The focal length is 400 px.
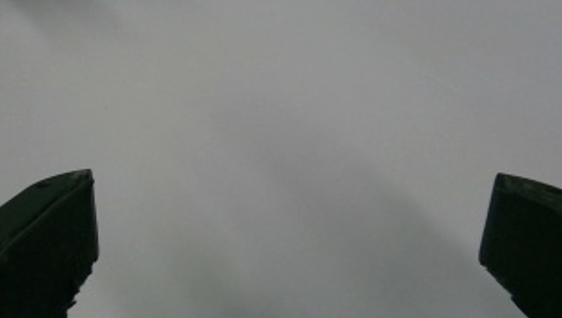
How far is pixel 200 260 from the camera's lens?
0.528 feet

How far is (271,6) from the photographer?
0.27 metres

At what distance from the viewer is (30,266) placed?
6.3 centimetres

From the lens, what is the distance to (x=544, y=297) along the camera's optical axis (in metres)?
0.08

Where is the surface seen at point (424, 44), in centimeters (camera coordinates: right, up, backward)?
(8.7, 7.0, -24.7)

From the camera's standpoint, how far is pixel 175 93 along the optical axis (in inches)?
8.51

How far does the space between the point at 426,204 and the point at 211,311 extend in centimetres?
10.3

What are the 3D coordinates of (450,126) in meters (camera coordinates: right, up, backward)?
(0.086, 0.017, -0.208)

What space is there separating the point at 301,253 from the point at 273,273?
1.4 cm

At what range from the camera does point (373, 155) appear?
19.6 centimetres

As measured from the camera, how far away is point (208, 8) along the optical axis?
0.27 metres

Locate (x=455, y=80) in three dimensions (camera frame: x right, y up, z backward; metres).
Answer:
(0.097, 0.044, -0.229)

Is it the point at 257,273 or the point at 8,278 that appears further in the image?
the point at 257,273

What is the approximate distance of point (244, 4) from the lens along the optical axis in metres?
0.27

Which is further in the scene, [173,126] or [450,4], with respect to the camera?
[450,4]

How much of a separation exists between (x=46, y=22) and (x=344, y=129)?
210mm

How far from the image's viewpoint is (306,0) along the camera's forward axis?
0.891ft

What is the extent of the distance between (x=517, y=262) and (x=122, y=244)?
5.53 inches

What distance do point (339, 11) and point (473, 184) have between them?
14.3cm

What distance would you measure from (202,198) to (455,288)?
0.359 ft

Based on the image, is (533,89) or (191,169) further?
(533,89)

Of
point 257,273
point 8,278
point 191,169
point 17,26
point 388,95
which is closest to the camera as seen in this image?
point 8,278

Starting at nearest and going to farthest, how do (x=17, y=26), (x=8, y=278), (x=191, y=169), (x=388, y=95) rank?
1. (x=8, y=278)
2. (x=191, y=169)
3. (x=388, y=95)
4. (x=17, y=26)
